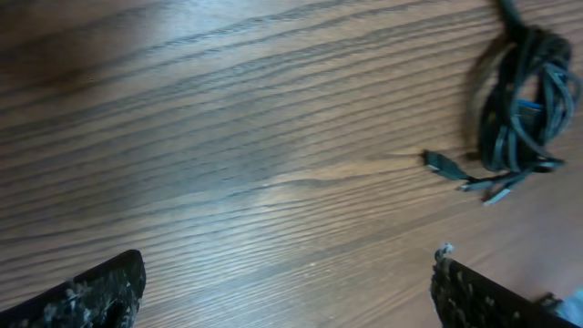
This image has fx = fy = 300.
I want to know how far pixel (40,261) is from pixel (20,69). [mm] Reply in plain English.
Answer:
Straight line: 92mm.
Say which is more distant from the camera: pixel (460,254) or pixel (20,69). Reply in plain English.
Answer:
pixel (460,254)
Relative to the camera, is pixel (395,162) nearer than pixel (83,84)?
Answer:
nope
